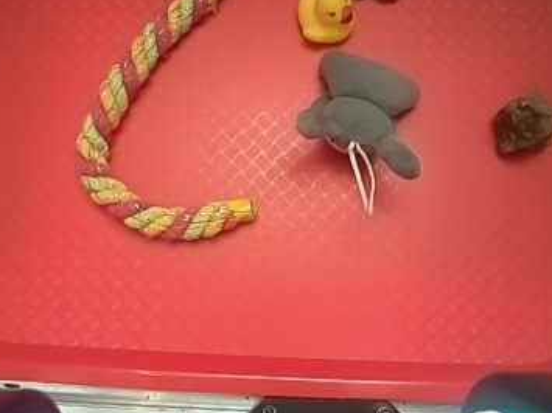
How far is the surface at (485, 84) to the surface at (38, 317) (centimetres)? No need to be exact. Use a full sentence.

The actual distance between the surface at (485, 84) and the surface at (38, 317) is close to 29 cm.

Tell me how far into the scene the surface at (291, 191) sits, measured from the camera. (Unit: centimetres) No need to be exact. Use a full sentence.

In camera coordinates, the surface at (291, 191) has a depth of 29 cm.

Point to a red tray. Not visible? Then just say none.

(244, 323)

Find the yellow rubber duck. Give the pixel, then the depth in centimetres. Not visible? Then just say none.

(324, 13), 29 cm

depth from camera for the rock
(Unit: centimetres) No need to be exact. Use a full sentence. Not visible? Then just say none.

Along the camera's viewing axis, the rock is 28 cm out.

Find a grey plush animal. Give the pixel, then the depth in centimetres. Not visible? Then just say none.

(359, 106), 26 cm

